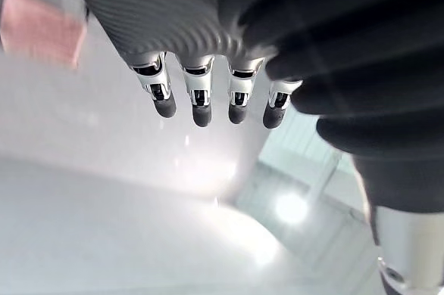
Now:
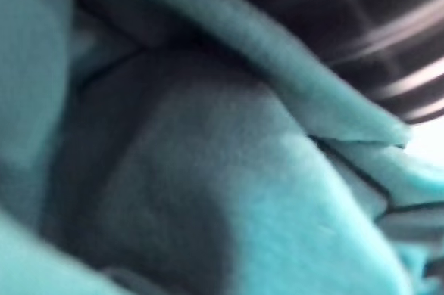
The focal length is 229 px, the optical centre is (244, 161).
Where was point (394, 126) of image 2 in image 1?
moved
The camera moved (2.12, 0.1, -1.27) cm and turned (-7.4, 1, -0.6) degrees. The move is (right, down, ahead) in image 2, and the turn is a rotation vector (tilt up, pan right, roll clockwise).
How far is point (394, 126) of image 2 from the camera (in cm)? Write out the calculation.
In image 1: it moved, so can't triangulate
Depth by eye ≈ 7.2 cm
